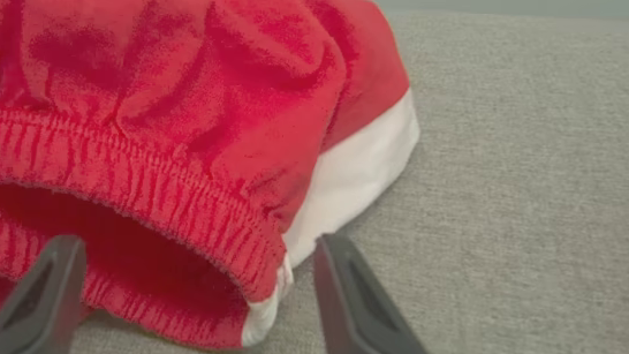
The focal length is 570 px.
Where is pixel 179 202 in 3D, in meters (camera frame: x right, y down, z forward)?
(-0.030, 0.006, 0.124)

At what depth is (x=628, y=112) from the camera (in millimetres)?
264

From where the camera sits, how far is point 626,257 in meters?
0.198

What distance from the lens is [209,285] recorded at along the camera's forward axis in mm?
154

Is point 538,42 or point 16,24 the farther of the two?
point 538,42

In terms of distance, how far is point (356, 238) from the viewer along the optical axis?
0.193 meters

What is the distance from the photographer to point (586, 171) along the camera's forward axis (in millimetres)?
230

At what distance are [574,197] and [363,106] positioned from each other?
82mm

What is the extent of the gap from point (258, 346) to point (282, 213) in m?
0.040

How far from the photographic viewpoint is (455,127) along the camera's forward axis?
0.805ft

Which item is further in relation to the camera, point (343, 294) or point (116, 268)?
point (116, 268)

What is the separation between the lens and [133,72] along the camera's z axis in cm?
13.1

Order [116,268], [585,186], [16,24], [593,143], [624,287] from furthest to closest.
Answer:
[593,143] > [585,186] > [624,287] > [116,268] > [16,24]

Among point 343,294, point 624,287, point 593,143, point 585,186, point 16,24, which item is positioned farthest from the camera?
point 593,143

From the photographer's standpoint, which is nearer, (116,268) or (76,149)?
(76,149)

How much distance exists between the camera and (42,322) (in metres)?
0.075

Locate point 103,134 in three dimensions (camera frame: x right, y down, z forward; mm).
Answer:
(-48, -10, 121)

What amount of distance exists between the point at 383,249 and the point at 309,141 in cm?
5.3

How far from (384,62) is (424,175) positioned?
0.047 meters

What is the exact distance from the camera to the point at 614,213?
0.213 m

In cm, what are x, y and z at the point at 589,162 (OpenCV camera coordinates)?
(9.8, -0.5, 23.4)

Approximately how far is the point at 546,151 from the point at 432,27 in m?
0.112

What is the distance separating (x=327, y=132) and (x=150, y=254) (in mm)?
68
